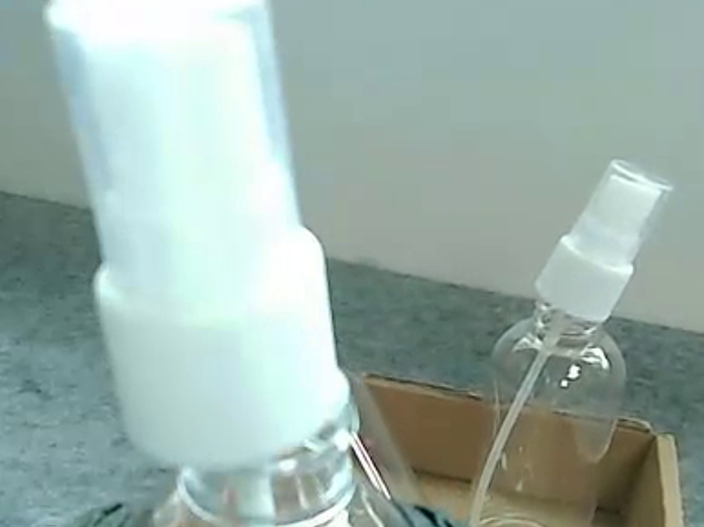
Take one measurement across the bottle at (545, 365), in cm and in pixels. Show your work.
Real span ≈ 4.0 cm
Edges: (493, 354), (625, 384)
Span in pixels = √((625 - 493)² + (384 - 354)²) = 135 px
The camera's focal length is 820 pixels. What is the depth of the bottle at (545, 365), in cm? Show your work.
Distance = focal length × real span / span in pixels = 820 × 4.0 / 135 = 24.3 cm
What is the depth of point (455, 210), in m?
0.469
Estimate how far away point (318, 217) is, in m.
0.508
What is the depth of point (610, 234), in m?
0.226
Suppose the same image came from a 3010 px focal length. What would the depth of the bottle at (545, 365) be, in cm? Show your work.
Distance = focal length × real span / span in pixels = 3010 × 4.0 / 135 = 89.2 cm
